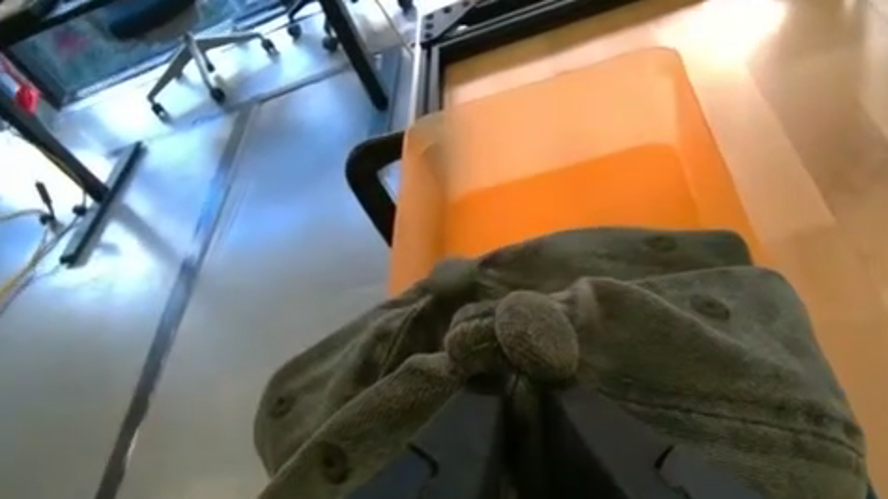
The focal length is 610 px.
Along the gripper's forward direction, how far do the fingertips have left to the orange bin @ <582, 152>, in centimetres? 34.3 centimetres
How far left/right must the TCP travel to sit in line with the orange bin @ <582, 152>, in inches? Right: 2.7 inches
